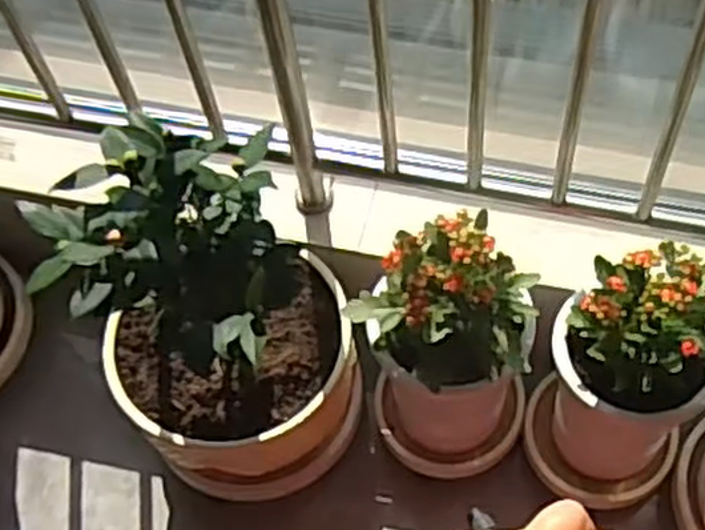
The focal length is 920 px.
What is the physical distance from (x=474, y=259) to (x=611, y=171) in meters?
0.294

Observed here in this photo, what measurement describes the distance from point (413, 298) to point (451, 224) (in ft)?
0.365

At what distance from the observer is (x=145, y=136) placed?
1052 mm

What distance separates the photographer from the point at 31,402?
1598 mm

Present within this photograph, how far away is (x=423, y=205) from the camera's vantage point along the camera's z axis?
1.420 m

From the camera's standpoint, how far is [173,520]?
1.501 m

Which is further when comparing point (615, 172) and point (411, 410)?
point (411, 410)

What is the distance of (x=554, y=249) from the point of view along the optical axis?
1.345m

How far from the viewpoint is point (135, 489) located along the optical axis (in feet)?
5.019

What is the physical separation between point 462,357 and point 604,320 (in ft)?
0.587

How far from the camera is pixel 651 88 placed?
132.8 centimetres

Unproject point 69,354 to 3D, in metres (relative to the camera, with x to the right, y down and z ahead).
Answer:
(-0.470, 0.154, 1.601)

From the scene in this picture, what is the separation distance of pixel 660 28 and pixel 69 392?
3.655 ft

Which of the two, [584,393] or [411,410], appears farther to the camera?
[411,410]

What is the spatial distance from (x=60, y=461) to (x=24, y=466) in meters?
0.057

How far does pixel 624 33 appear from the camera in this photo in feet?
4.613

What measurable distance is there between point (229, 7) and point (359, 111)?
0.252 m

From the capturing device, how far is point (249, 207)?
41.81 inches

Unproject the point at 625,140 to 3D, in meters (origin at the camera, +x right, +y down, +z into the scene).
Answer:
(0.379, -0.172, 1.258)

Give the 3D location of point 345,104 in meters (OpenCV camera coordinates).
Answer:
(-0.007, -0.248, 1.473)
